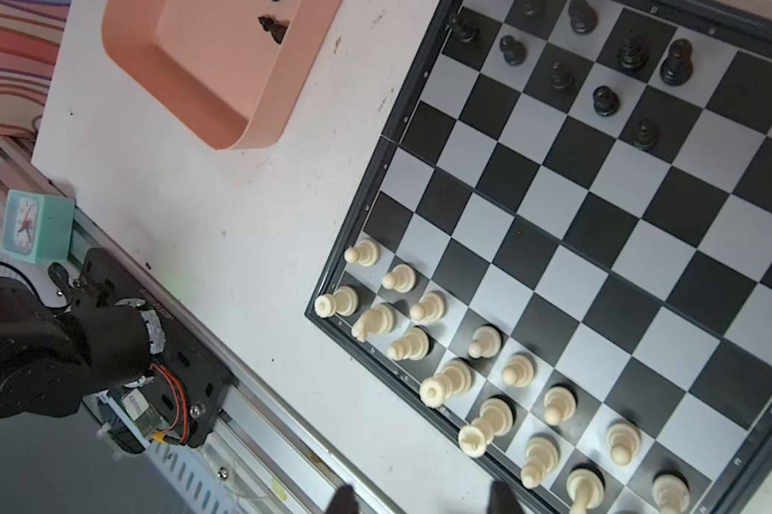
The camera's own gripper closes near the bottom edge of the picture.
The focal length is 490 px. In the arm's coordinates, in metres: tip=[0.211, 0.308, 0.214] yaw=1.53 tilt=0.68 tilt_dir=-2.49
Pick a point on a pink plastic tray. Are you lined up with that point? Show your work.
Pink plastic tray: pixel (185, 37)
Going straight down, the gripper lands at: (572, 345)
Offset right in the picture ≈ -0.310 m
Offset up in the picture ≈ 0.213 m
Picture right, in the arm's axes = (cos(yaw), sin(yaw)) = (cos(1.53), sin(1.53)) = (0.041, 0.999)
Picture up, in the arm's axes = (-sin(yaw), cos(yaw)) = (-0.999, 0.041)
Move = offset right × picture right + offset up × picture up = -0.310 × (0.041, 0.999) + 0.213 × (-0.999, 0.041) = (-0.225, -0.301) m
Goal = tip + move = (0.211, 0.308) + (-0.225, -0.301) = (-0.014, 0.007) m
Distance to move = √((-0.225)² + (-0.301)²) = 0.376 m
Lined up (within 0.02 m)? 0.376 ≥ 0.02, so no
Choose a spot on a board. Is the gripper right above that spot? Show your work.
Board: pixel (688, 269)
Going straight down, the gripper lands at: (572, 345)
Offset right in the picture ≈ 0.054 m
Offset up in the picture ≈ 0.037 m
Picture right, in the arm's axes = (cos(yaw), sin(yaw)) = (cos(1.53), sin(1.53)) = (0.041, 0.999)
Picture up, in the arm's axes = (-sin(yaw), cos(yaw)) = (-0.999, 0.041)
Move = offset right × picture right + offset up × picture up = 0.054 × (0.041, 0.999) + 0.037 × (-0.999, 0.041) = (-0.035, 0.055) m
Goal = tip + move = (0.211, 0.308) + (-0.035, 0.055) = (0.176, 0.363) m
Distance to move = √((-0.035)² + 0.055²) = 0.065 m
Lined up (within 0.02 m)? 0.065 ≥ 0.02, so no
